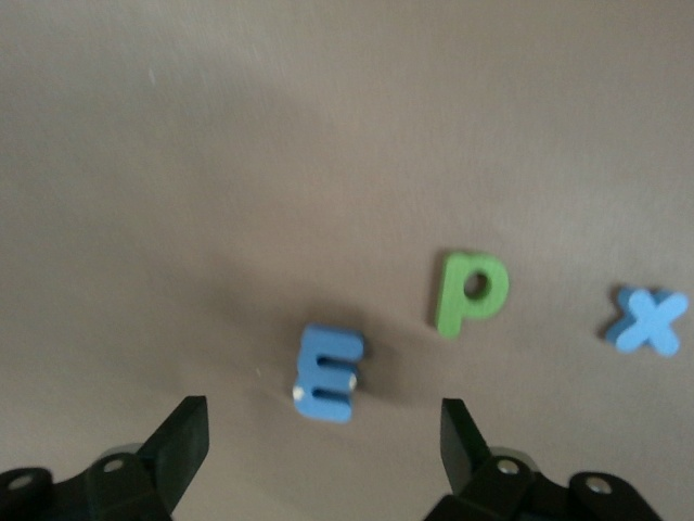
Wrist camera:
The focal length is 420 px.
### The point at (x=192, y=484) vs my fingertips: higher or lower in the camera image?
The point at (x=192, y=484) is lower in the camera image.

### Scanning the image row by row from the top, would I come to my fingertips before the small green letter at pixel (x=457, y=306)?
No.

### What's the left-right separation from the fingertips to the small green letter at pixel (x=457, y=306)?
From here, 5.0 centimetres to the right.

